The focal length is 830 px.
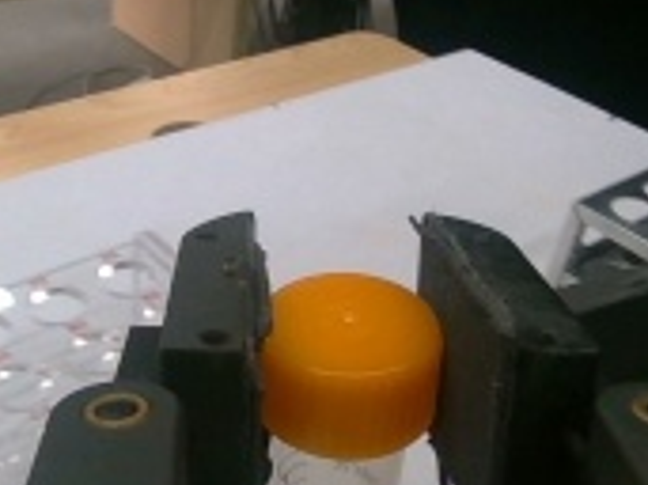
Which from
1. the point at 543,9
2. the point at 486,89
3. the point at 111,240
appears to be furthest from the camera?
the point at 543,9

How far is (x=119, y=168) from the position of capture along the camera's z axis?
0.437 meters

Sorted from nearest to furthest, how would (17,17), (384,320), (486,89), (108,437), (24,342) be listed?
(108,437) < (384,320) < (24,342) < (486,89) < (17,17)

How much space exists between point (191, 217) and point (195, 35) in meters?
1.645

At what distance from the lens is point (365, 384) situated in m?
0.082

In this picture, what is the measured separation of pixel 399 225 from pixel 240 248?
13.24 inches

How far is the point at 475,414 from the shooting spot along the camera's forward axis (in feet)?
0.271

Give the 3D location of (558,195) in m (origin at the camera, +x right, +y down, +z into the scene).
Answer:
(0.131, -0.026, 0.479)

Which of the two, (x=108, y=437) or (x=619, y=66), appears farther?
(x=619, y=66)

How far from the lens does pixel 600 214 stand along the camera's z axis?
317 mm

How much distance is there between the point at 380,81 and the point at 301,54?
9.9cm

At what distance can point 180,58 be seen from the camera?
2.145 m

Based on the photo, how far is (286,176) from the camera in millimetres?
454

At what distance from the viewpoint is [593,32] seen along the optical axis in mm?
1262

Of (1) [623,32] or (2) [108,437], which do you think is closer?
(2) [108,437]

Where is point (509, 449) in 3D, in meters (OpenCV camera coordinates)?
(0.017, 0.019, 0.078)

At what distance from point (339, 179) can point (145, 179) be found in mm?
106

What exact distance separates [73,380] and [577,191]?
35.0cm

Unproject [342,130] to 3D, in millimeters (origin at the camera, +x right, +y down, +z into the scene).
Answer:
(10, -68, 509)

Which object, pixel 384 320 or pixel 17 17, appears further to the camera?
pixel 17 17

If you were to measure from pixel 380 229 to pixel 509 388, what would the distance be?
348 millimetres

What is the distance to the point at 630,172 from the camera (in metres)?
0.515

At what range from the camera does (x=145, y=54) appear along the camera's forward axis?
2258 mm
